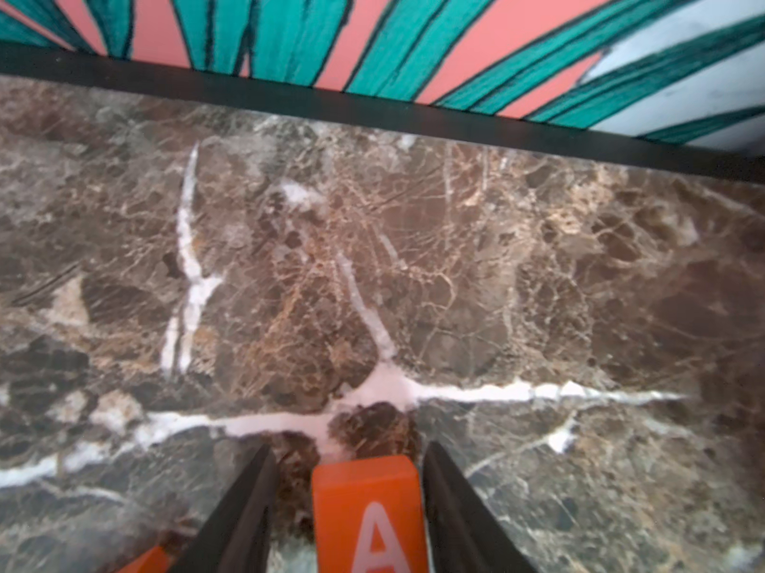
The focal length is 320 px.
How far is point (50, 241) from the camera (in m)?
0.10
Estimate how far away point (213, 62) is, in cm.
13.7
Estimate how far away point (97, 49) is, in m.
0.14
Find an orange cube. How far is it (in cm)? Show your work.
Position in the image: (367, 506)
Opposite edges: (314, 523), (422, 513)
Apparent size = sqrt((422 - 314)^2 + (523 - 513)^2) = 108 px
True size ≈ 2.8 cm
Distance = focal length * true size / apparent size = 320 * 2.8 / 108 = 8.3 cm
